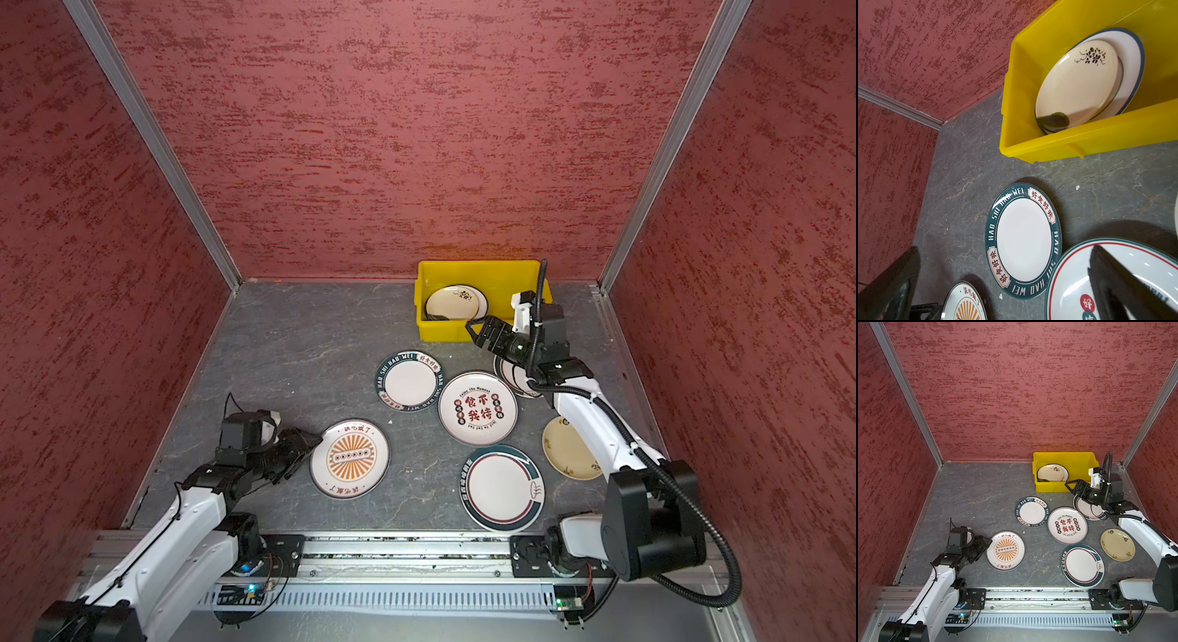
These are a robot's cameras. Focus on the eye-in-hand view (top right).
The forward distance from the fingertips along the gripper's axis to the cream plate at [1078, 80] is 28 cm.
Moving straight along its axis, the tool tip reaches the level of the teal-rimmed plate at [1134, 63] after 20 cm.
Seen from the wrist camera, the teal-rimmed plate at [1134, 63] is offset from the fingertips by 17 cm right.
